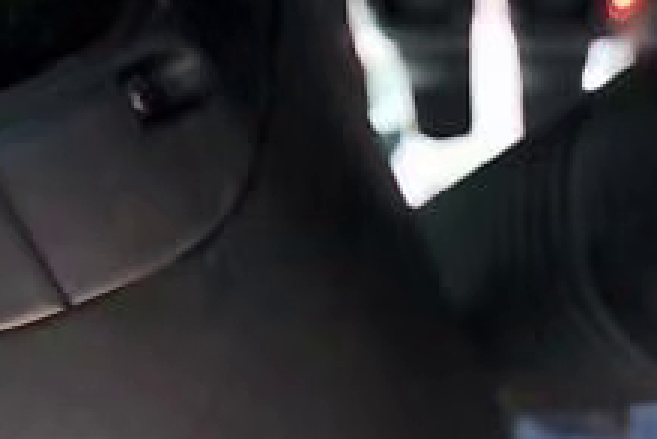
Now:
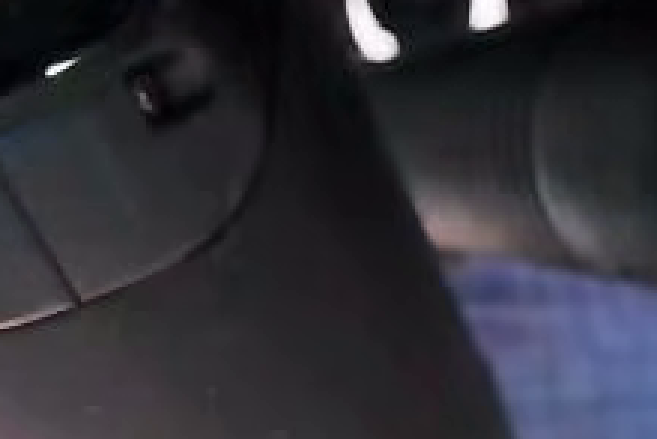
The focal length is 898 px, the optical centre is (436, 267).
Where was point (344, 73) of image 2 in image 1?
on the gripper
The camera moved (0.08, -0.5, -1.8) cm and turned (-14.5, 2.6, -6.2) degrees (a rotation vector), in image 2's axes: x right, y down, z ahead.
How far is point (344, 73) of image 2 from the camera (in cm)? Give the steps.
In image 1: it moves with the camera, so can't triangulate
Estimated depth ~ 6.5 cm
